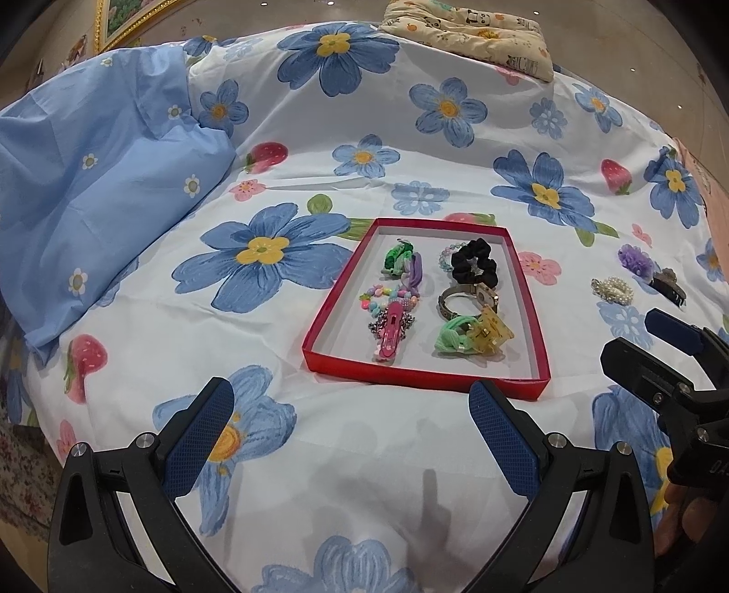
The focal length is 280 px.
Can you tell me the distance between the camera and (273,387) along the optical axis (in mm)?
185

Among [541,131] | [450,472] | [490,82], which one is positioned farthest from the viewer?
[541,131]

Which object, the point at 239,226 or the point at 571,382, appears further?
the point at 239,226

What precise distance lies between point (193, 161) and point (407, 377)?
1.963 ft

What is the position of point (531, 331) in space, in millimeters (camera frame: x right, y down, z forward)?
(174, 30, 231)

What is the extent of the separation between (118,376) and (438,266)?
0.406 metres

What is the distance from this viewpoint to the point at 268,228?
0.448 metres

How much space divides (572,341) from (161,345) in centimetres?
44.7

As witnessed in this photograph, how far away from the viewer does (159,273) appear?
37.1cm

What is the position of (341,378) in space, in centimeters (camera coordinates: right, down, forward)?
(-0.8, 6.5, 23.1)

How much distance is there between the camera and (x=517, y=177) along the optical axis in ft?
1.694

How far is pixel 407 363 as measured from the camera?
24.2 cm

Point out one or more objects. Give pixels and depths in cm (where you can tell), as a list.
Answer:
- black scrunchie (474, 263): 32.8 cm
- watch (464, 299): 30.2 cm
- light blue pillow (91, 192)
- red tray (337, 292): 30.6 cm
- pink clip (391, 335): 25.5 cm
- pearl bracelet (612, 289)

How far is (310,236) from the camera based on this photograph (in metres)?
0.420

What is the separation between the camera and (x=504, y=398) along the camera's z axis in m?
0.087

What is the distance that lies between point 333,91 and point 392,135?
0.167 metres

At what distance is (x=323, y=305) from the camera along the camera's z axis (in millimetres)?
280

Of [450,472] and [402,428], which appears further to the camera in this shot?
[402,428]
